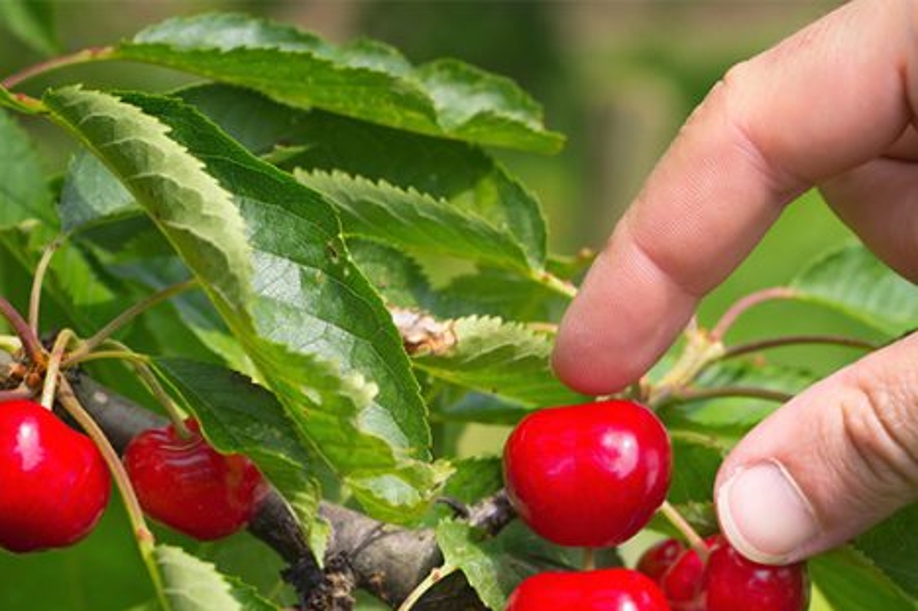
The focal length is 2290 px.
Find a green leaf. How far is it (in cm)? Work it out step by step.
Location: (346, 77)
Edges: (118, 46), (559, 136)
Span in pixels = √((559 − 118)² + (136 − 46)²) = 450 px
Real span ≈ 6.6 cm
Distance from the camera = focal length × real span ÷ span in pixels = 2290 × 6.6 ÷ 450 = 33.6 cm
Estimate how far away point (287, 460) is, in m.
0.277
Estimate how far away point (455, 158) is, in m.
0.355
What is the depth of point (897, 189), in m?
0.352
